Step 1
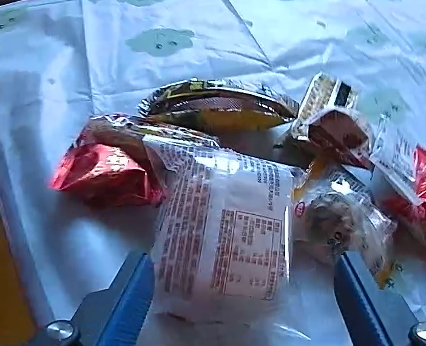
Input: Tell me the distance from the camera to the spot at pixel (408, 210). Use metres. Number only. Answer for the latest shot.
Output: 0.241
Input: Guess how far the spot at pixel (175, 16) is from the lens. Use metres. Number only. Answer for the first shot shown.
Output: 0.379
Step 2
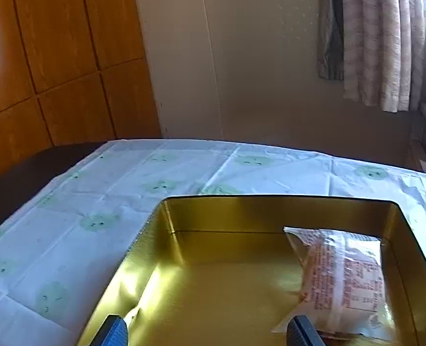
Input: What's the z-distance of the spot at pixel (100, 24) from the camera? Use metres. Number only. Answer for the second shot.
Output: 1.318
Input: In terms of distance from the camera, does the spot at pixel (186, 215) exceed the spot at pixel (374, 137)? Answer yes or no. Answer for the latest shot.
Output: no
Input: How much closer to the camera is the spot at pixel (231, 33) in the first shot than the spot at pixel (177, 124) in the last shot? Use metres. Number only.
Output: 1.443
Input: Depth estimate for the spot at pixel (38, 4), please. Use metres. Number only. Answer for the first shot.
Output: 0.368
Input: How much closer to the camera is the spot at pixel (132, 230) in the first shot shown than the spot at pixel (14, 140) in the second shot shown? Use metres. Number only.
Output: 0.759
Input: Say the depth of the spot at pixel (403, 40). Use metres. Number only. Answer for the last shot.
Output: 0.859
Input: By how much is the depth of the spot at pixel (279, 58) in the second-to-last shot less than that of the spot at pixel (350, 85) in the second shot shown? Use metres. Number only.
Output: 0.704
